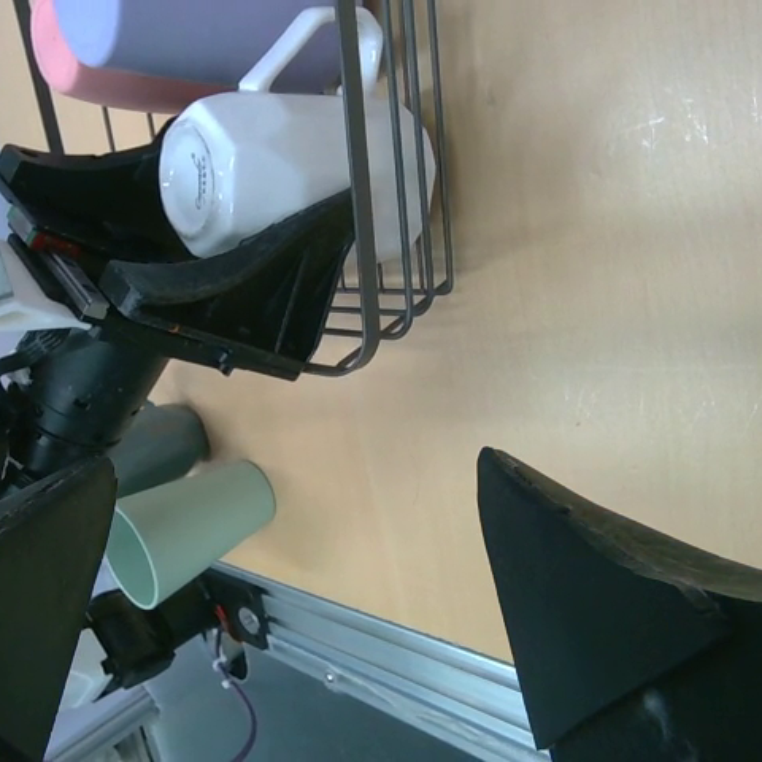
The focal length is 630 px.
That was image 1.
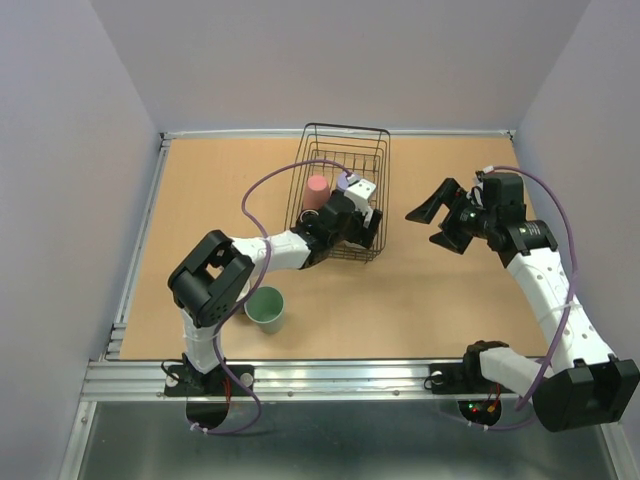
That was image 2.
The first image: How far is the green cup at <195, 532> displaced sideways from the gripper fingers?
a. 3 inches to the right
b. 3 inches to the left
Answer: b
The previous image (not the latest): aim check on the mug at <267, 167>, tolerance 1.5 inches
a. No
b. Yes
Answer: b
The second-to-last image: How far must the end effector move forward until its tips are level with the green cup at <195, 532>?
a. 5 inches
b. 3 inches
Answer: a
